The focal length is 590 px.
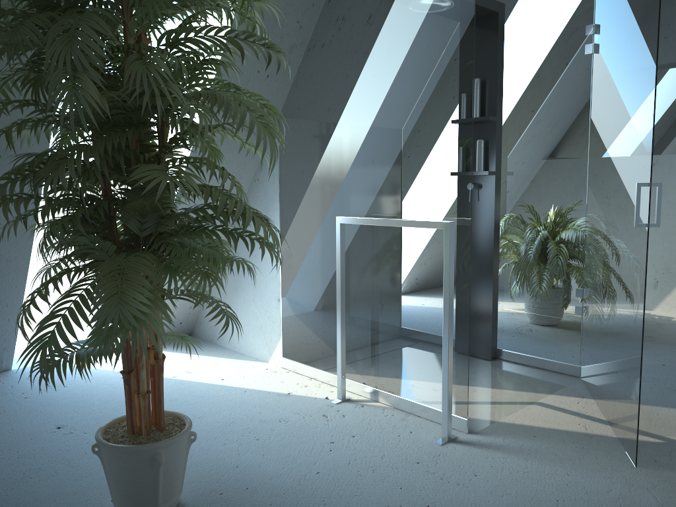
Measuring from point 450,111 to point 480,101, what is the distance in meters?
1.08

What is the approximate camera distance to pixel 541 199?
312cm

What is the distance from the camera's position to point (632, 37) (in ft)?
7.21

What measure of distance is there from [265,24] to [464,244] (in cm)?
136

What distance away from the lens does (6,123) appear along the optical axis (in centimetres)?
231

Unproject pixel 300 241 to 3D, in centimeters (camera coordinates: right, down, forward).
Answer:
(-20, -6, 305)

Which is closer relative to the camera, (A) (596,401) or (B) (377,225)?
(B) (377,225)

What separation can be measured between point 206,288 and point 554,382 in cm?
213

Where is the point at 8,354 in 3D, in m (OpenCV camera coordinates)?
(-1.78, 0.55, 3.16)

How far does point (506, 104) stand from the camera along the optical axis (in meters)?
3.23

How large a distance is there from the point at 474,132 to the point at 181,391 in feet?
6.91

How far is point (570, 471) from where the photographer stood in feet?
6.72

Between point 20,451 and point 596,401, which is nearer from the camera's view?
point 20,451

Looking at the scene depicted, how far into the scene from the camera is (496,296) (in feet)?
11.0

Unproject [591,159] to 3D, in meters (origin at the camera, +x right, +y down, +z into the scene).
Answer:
(1.24, -0.46, 2.85)

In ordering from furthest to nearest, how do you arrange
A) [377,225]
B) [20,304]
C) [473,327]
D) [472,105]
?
[473,327]
[20,304]
[377,225]
[472,105]

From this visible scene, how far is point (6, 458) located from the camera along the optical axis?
7.13 ft

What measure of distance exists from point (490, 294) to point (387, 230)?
3.39 ft

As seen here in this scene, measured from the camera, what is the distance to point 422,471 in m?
2.06

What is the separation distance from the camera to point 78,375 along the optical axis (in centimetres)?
314

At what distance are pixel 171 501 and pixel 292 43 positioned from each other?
2079 mm

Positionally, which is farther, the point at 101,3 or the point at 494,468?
the point at 494,468

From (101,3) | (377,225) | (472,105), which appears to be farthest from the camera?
(377,225)
